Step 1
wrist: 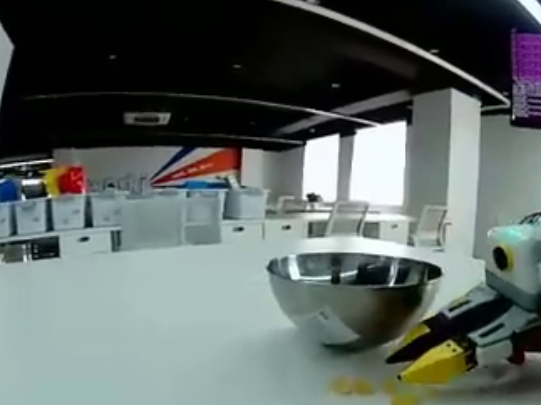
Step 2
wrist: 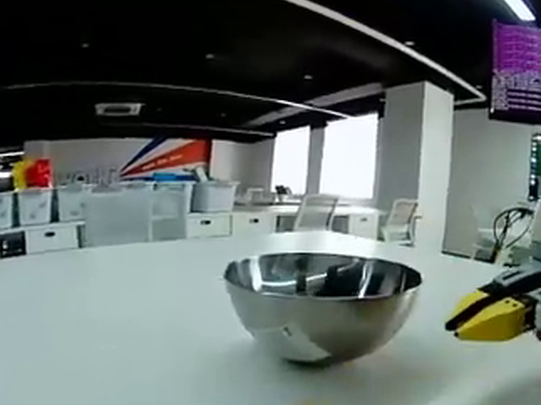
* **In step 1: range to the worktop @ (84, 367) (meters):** 0.32
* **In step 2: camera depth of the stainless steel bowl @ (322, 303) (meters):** 0.25
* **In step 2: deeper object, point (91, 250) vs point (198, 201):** point (198, 201)
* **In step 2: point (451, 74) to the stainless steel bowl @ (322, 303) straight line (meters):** 4.81
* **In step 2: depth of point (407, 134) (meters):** 4.52
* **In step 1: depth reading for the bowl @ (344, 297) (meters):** 0.30
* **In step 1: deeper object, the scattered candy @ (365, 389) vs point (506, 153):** point (506, 153)
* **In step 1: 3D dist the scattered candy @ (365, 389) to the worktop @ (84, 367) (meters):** 0.30
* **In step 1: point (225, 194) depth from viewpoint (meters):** 2.79
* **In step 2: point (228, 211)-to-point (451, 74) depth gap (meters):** 1.25
